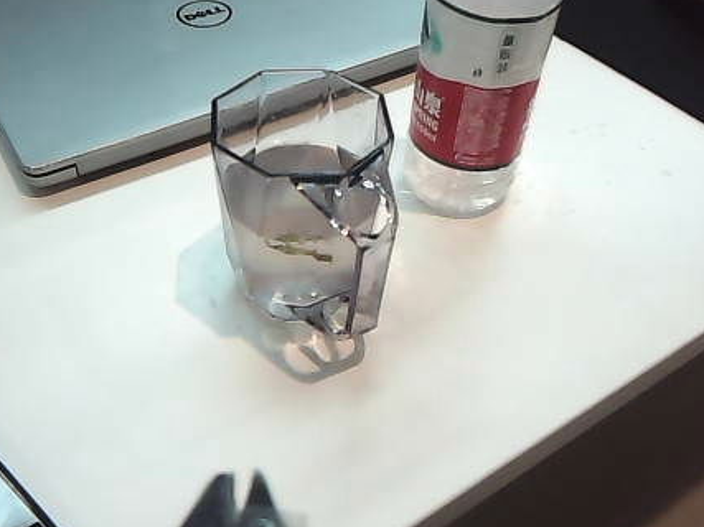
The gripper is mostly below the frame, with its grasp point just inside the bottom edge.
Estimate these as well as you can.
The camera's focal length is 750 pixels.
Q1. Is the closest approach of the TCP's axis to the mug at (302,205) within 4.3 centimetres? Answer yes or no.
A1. no

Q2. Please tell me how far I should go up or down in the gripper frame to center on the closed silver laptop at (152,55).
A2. down by 8 centimetres

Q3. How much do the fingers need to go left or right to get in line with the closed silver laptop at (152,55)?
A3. left by 10 centimetres

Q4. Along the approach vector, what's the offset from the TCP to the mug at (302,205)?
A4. 19 centimetres

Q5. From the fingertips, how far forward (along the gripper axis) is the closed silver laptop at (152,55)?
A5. 42 centimetres

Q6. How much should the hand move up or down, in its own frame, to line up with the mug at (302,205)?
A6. down by 6 centimetres

